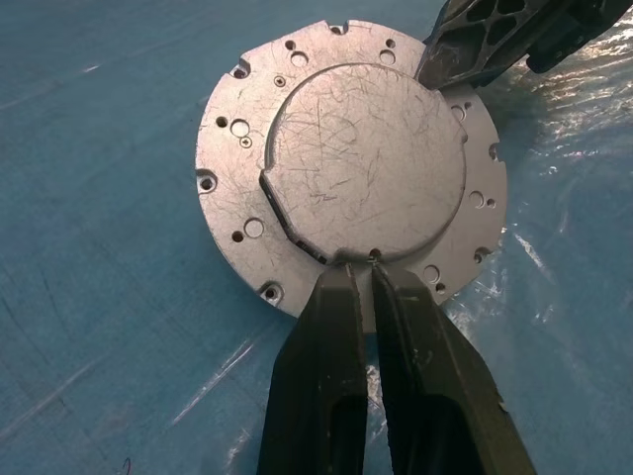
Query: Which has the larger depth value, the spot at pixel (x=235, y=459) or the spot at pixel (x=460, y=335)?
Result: the spot at pixel (x=235, y=459)
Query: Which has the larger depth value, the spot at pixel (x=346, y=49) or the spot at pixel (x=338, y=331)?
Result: the spot at pixel (x=346, y=49)
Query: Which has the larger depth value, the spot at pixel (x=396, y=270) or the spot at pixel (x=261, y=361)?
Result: the spot at pixel (x=261, y=361)
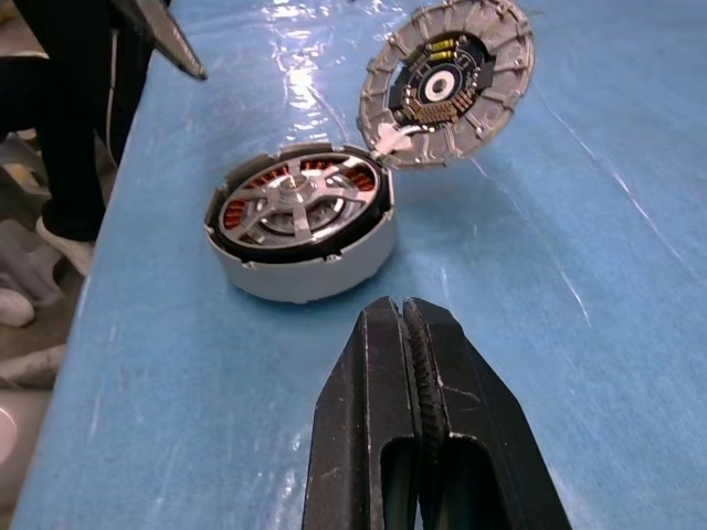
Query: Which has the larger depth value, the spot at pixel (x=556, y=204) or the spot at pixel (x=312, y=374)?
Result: the spot at pixel (x=556, y=204)
